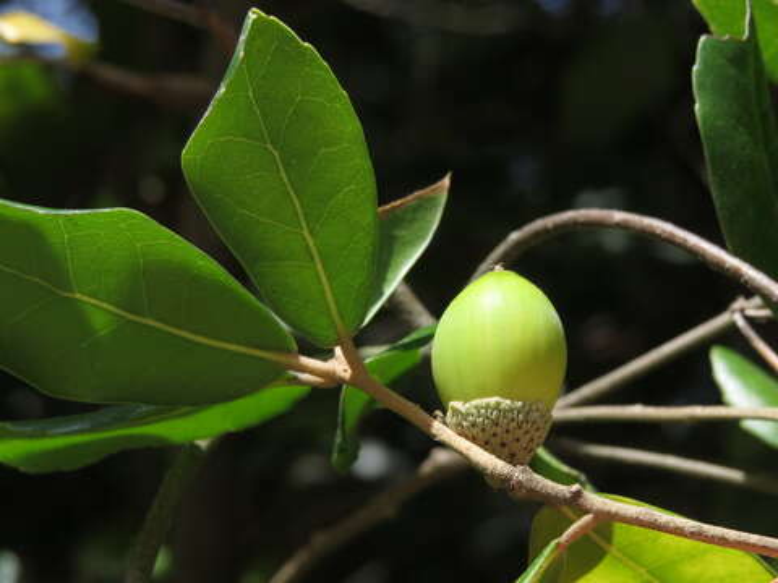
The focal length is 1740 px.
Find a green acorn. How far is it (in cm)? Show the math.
Location: (500, 365)
Edge pixels: (496, 269), (503, 459)
Size in the image = sqrt((503 - 496)^2 + (459 - 269)^2) = 190 px
Actual size ≈ 2.2 cm
Distance = focal length * actual size / size in the image = 1740 * 2.2 / 190 = 20.1 cm
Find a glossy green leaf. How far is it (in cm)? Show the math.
Location: (290, 182)
Edge pixels: (248, 13), (333, 344)
Size in the image = sqrt((333 - 248)^2 + (344 - 13)^2) = 342 px
Actual size ≈ 4.0 cm
Distance = focal length * actual size / size in the image = 1740 * 4.0 / 342 = 20.4 cm
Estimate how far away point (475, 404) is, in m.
0.20
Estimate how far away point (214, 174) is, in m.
0.20
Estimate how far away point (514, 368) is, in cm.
20.2
